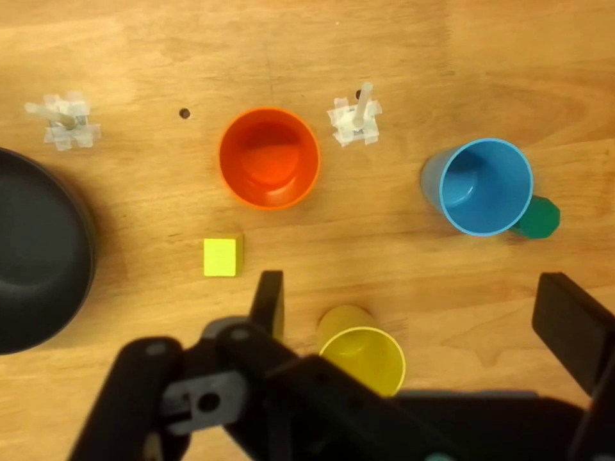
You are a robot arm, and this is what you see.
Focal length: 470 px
> Estimate the yellow block at column 221, row 257's real width, not how big it looks in the image. Round it.
4 cm
> How far from the black bowl at column 4, row 243 is the green block at column 539, row 219? Round it.
49 cm
> What's the depth to the black bowl at column 4, row 243? Round it.
42 cm
